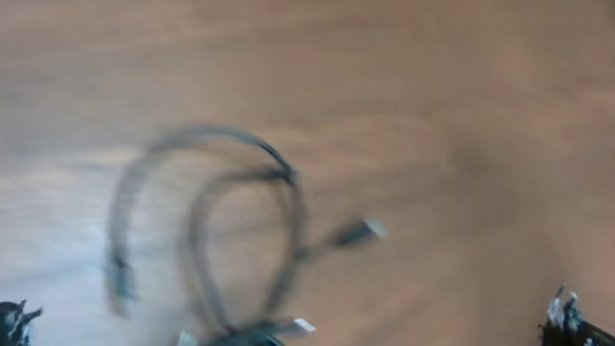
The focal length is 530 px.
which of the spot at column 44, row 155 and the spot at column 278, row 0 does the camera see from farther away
the spot at column 278, row 0
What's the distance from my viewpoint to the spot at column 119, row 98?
about 39.2 cm
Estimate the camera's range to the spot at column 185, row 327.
about 35.9 cm
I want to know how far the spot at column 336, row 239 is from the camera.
about 44.8 cm
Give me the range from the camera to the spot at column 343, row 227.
about 45.6 cm
